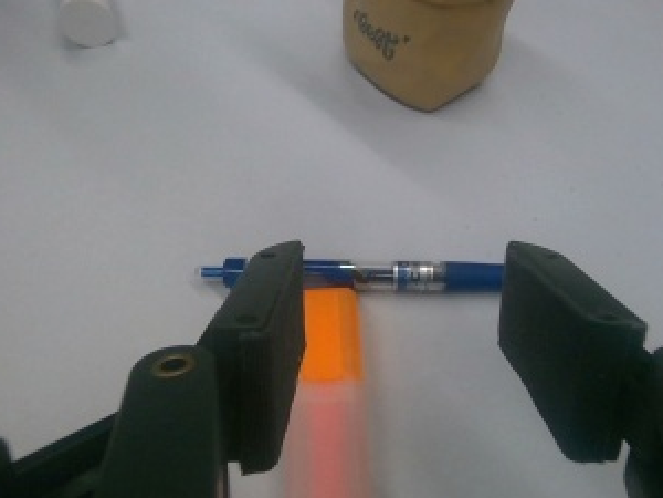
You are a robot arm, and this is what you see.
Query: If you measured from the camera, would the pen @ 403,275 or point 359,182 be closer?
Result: The nearer one is the pen @ 403,275.
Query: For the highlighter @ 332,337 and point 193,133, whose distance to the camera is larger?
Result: Looks like point 193,133.
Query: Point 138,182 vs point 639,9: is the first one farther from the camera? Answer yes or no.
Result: No.
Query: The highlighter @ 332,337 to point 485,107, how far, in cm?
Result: That's roughly 16 cm.
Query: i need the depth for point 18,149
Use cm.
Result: Estimated at 23 cm.
